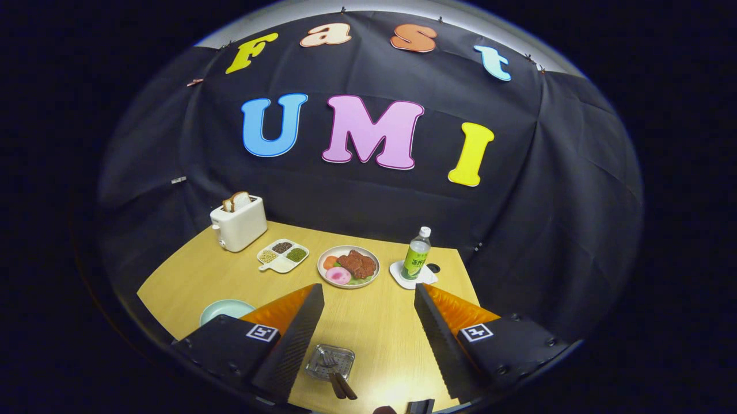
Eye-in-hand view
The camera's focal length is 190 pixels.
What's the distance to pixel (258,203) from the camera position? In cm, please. around 63.5 centimeters
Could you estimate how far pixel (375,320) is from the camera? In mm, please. around 402 millimeters
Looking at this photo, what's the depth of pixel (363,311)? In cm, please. around 42.8 centimeters
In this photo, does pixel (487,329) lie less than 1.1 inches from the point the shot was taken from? no
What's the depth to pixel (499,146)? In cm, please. around 57.9 centimeters
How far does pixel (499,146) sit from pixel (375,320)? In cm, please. around 80.7 centimeters
